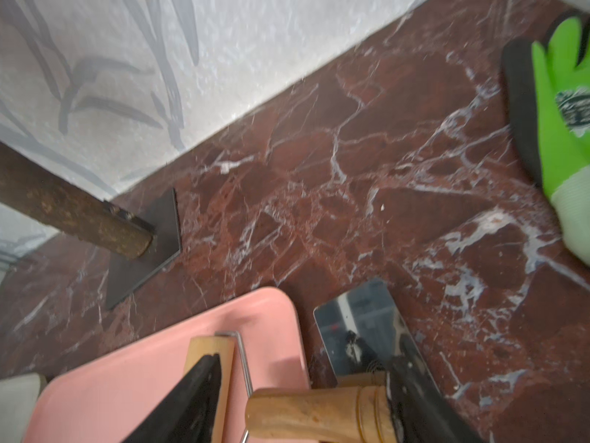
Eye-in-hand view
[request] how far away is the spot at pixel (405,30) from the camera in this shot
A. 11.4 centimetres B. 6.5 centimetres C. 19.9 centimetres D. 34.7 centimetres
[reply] D
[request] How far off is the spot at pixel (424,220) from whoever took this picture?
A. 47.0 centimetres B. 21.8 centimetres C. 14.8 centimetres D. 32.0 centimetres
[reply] B
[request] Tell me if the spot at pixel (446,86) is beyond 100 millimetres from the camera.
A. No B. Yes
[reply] B
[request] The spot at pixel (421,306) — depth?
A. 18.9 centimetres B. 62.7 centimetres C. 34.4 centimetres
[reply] A
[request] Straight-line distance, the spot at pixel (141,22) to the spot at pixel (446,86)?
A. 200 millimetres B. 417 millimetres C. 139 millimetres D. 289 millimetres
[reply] B
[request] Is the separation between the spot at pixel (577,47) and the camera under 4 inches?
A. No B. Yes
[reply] A
